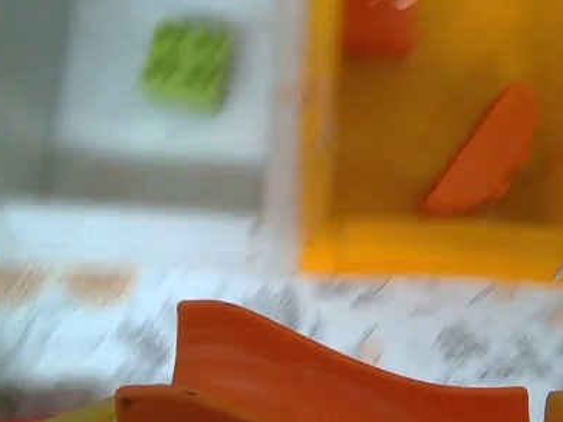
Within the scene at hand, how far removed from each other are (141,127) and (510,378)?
19.7cm

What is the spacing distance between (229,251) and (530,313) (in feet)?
0.45

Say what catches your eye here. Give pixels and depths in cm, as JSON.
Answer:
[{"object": "orange bin", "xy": [464, 246], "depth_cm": 20.3}]

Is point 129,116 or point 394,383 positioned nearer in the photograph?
point 394,383

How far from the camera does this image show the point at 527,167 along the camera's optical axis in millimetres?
245

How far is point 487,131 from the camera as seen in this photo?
21.7cm

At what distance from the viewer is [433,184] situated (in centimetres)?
24.7

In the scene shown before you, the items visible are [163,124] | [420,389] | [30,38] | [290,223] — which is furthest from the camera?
[163,124]

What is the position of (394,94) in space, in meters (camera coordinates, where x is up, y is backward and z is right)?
(0.054, -0.254, 0.052)

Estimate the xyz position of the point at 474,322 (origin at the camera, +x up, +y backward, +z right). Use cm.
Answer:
(-4.9, -23.9, 8.5)

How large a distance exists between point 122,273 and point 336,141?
4.28 inches

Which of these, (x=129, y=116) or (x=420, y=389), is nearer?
(x=420, y=389)

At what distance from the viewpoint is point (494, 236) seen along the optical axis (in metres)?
0.20

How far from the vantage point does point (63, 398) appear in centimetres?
24.2

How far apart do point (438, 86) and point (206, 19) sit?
0.11 meters

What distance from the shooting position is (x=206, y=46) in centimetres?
23.9

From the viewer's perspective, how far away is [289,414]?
0.08 meters

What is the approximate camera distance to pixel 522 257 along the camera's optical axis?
0.20 metres
